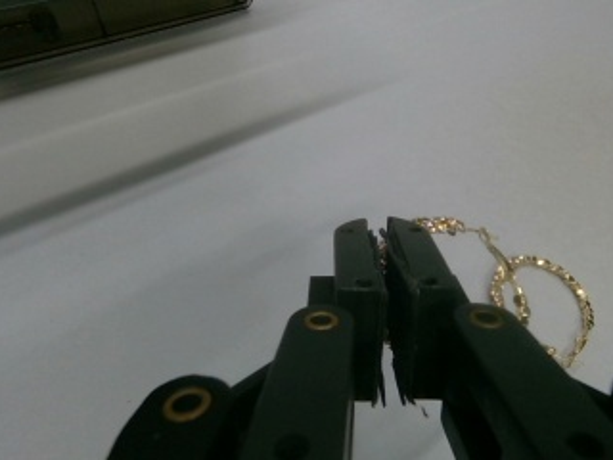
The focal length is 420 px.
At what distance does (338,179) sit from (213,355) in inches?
3.57

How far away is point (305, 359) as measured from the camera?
6.3cm

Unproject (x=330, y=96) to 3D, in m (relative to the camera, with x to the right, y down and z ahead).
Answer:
(0.013, -0.068, 0.213)

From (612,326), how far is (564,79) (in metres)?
0.16

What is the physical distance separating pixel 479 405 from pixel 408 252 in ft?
0.12

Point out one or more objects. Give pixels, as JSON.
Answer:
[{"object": "smoky clear plastic box", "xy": [23, 33]}, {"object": "thin gold chain bracelet", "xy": [541, 292]}]

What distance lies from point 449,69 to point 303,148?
0.349ft

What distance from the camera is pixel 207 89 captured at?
209 millimetres

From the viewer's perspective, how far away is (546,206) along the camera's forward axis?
188mm

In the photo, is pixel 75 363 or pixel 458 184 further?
pixel 458 184

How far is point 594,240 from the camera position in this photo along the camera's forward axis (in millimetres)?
181

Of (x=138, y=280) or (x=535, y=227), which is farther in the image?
(x=535, y=227)

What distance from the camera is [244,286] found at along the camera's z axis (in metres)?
0.16

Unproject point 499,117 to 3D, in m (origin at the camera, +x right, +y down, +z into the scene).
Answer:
(0.103, -0.060, 0.216)

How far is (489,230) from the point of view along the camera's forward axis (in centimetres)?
17.8

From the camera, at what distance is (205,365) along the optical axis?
14.2 cm

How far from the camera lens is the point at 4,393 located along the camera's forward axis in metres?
0.13
